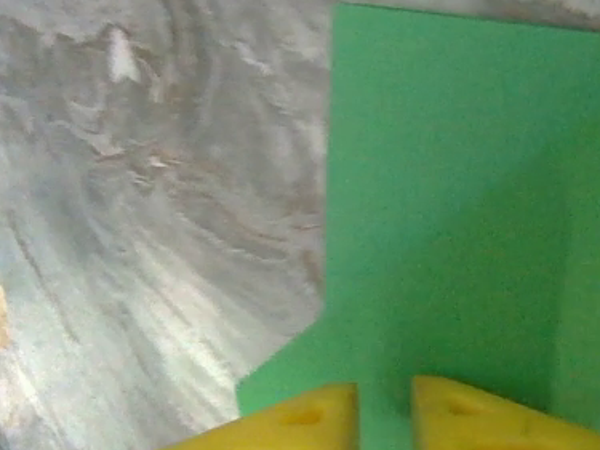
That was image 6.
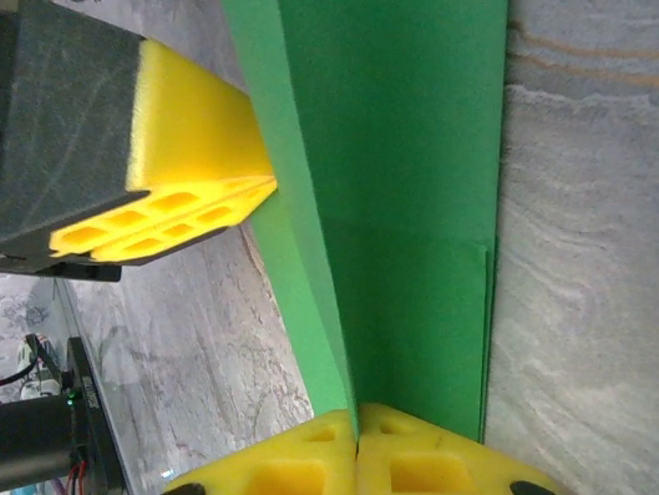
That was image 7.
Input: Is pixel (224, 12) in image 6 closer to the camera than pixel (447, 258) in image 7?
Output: no
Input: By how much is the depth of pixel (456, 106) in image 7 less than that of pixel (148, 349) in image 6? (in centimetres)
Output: 16.4 cm
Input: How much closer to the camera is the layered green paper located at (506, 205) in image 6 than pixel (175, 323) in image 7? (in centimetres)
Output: 13.1 cm
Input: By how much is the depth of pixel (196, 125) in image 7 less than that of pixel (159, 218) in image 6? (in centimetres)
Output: 9.9 cm
